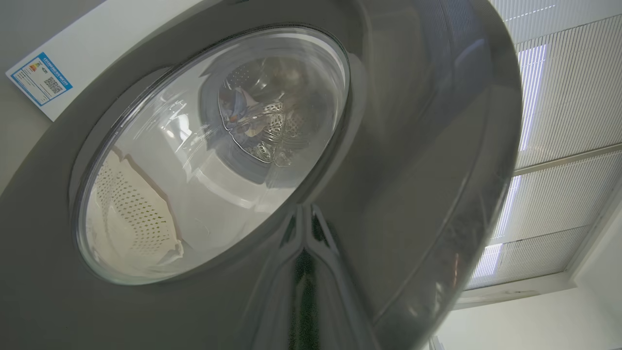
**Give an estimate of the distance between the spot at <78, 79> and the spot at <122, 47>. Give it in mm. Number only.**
121

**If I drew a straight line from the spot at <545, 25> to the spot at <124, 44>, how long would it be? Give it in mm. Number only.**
1657

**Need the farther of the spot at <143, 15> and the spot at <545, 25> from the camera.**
spot at <545, 25>

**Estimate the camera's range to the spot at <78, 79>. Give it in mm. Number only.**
393

